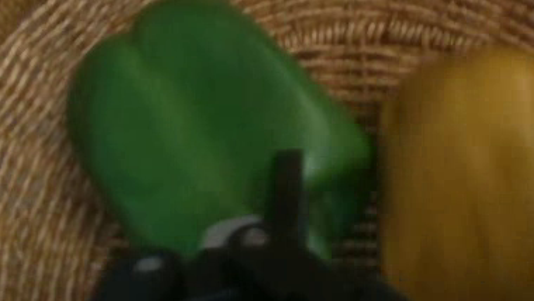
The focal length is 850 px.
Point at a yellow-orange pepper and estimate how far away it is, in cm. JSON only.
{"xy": [492, 162], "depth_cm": 20.6}
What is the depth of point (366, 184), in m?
0.237
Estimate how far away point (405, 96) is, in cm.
23.1
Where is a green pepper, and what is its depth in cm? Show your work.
Location: (198, 104)
Opposite edges: (129, 236), (297, 63)
Span in pixels = √((297 - 129)² + (236 - 63)²) = 241 px
Actual span ≈ 6.4 cm
Distance from the camera = focal length · actual span / span in pixels = 850 · 6.4 / 241 = 22.6 cm
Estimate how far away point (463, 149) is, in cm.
21.0
